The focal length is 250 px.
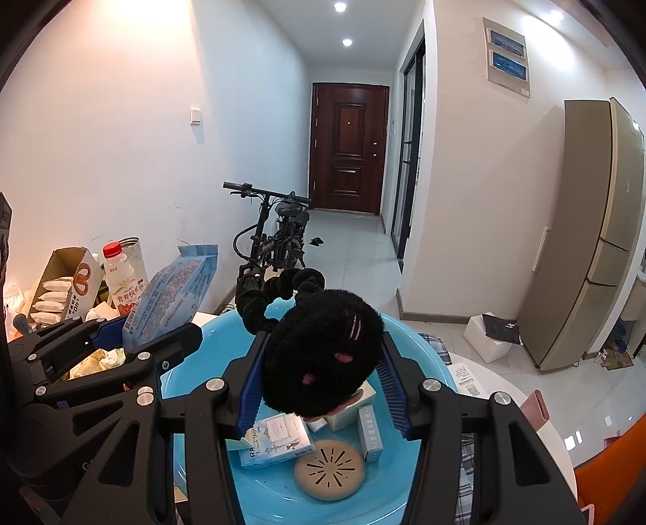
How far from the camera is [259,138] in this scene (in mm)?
1808

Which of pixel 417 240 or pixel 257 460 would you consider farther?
pixel 417 240

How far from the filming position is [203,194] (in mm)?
1256

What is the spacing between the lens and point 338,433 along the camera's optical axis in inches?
10.43

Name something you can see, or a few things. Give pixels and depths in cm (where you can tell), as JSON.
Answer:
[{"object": "tan slotted disc", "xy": [329, 469], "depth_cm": 21.3}, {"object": "pink case", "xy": [535, 408]}, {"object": "packet", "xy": [174, 295], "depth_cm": 12.6}, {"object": "fluffy black hair scrunchie", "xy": [323, 355], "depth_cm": 9.1}]

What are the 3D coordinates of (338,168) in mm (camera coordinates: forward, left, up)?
(3649, -252, 1634)

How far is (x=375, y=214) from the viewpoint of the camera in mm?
3906

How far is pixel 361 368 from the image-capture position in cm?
9.2

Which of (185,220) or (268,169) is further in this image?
(268,169)

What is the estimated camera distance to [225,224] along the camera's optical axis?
61.73 inches

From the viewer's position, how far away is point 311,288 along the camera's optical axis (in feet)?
0.437

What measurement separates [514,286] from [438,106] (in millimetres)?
1284

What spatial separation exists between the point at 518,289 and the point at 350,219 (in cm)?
269.4

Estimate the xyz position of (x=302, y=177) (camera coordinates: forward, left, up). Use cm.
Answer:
(341.4, 30.0, 137.8)

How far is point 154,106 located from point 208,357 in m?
1.090

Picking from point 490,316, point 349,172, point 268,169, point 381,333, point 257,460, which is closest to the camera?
point 381,333

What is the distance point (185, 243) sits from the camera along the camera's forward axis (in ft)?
3.824

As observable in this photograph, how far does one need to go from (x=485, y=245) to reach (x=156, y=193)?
1.808 metres
